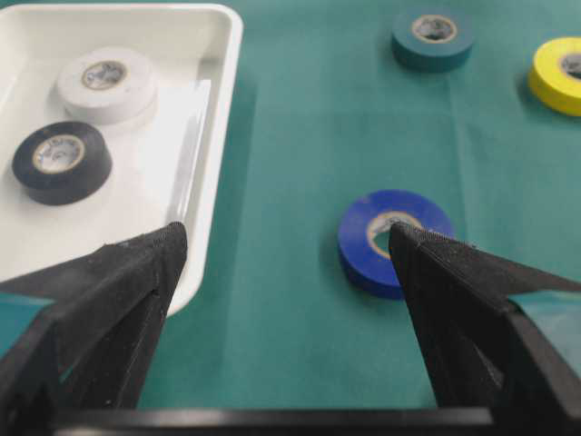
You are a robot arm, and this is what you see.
Quick check: width of the white tape roll at (107, 85)?
A. 30.4cm
B. 60.2cm
C. 15.3cm
D. 7.7cm
D. 7.7cm
Give your best guess for how wide the black tape roll at (61, 163) is.
A. 54.2cm
B. 6.4cm
C. 26.6cm
D. 13.1cm
B. 6.4cm
I want to know how far the black tape roll at (61, 163) is from the white tape roll at (107, 85).
A. 8.3cm
B. 14.3cm
A. 8.3cm
